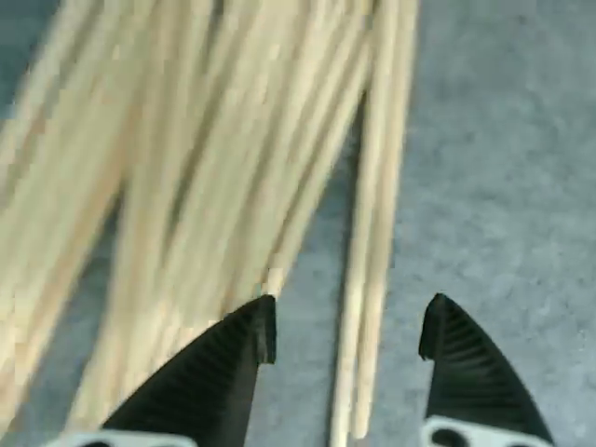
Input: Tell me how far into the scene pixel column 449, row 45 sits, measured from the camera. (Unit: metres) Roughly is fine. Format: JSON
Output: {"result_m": 0.14}
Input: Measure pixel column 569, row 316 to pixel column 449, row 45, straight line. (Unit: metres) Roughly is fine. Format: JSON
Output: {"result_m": 0.12}
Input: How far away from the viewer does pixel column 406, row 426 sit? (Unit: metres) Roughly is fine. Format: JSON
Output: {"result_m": 0.16}
